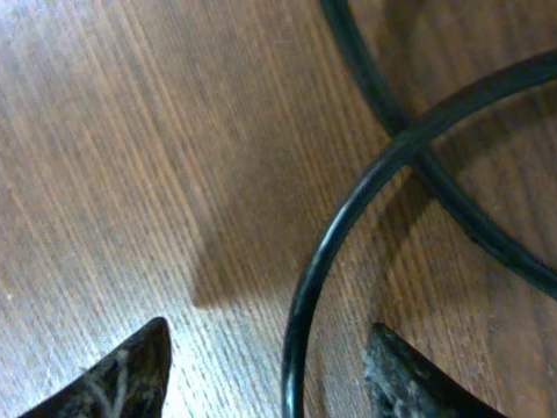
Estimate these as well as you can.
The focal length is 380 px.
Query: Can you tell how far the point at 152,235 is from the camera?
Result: 10.3 cm.
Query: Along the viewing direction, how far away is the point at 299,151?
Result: Estimated at 9.5 cm.
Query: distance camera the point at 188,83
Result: It's about 9.3 cm away.
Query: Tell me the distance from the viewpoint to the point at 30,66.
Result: That's 9.6 cm.
